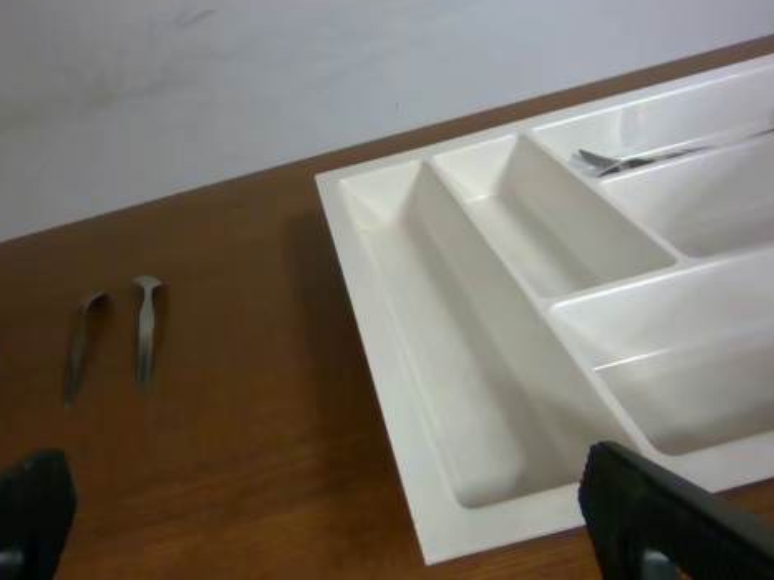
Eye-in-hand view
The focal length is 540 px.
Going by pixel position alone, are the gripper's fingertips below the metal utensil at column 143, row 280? yes
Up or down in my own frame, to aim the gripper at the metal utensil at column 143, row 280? down
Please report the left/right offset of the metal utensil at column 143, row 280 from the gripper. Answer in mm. left: 168
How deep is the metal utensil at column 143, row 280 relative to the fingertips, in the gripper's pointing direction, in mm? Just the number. 358
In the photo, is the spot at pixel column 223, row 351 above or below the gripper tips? above
